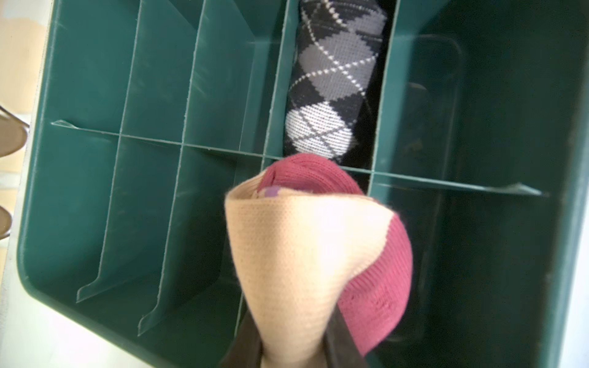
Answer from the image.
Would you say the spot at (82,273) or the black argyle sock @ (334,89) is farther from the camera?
spot at (82,273)
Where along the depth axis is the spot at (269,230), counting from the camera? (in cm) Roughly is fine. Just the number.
6
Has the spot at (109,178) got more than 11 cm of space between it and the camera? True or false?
true
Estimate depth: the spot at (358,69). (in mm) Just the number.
112
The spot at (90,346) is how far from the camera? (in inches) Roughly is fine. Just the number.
10
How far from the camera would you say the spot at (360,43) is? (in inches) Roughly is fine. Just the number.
4
